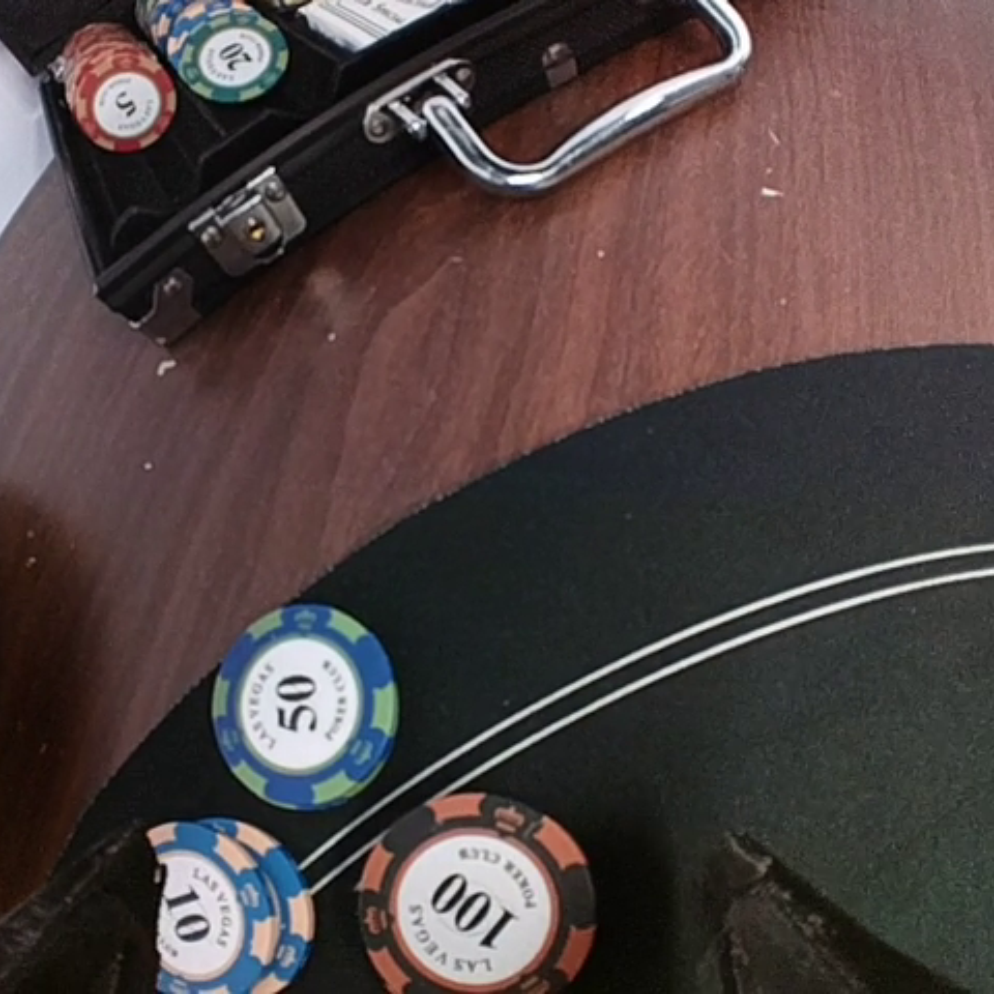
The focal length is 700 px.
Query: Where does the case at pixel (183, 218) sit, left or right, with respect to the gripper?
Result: left
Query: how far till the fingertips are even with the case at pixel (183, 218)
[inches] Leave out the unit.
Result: 4.6
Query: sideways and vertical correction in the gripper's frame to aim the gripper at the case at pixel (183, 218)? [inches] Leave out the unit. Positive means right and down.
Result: -2.5, -3.6
